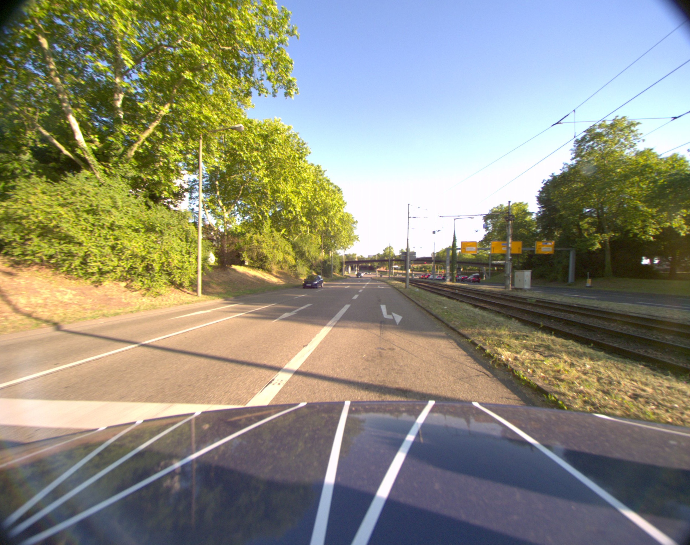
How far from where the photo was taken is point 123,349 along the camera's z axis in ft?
18.8

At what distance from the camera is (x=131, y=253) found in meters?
12.1

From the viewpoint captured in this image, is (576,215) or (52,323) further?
(576,215)

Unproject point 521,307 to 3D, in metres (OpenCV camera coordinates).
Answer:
(9.54, 1.86, 13.22)

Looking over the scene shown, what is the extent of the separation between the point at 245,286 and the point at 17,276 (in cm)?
1302

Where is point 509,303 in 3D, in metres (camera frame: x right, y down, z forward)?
(9.88, 1.87, 14.71)

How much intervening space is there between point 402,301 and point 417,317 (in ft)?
17.6

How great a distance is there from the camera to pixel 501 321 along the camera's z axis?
8346 mm

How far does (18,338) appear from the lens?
6408 millimetres

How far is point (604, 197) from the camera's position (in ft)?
113

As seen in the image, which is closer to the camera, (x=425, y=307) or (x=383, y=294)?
(x=425, y=307)

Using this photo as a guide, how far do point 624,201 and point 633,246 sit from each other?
12692mm

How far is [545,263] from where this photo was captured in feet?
157

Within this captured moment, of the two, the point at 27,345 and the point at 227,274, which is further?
the point at 227,274

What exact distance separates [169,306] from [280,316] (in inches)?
230

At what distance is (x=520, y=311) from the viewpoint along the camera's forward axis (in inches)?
436

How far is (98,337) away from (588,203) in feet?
166

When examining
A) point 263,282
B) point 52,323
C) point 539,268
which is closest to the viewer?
point 52,323

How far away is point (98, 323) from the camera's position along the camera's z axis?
8.28 m

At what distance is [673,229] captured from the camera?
95.0 feet

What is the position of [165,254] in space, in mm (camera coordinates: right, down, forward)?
(-9387, -920, 13143)

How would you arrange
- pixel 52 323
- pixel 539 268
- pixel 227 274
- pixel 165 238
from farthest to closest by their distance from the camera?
pixel 539 268 → pixel 227 274 → pixel 165 238 → pixel 52 323

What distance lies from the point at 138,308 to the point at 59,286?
3736 millimetres
